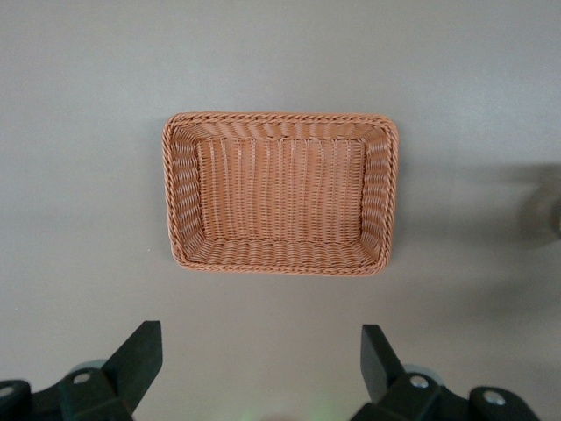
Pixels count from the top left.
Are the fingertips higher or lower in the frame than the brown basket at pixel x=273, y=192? lower
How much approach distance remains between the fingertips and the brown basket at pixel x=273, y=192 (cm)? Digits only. 41.5
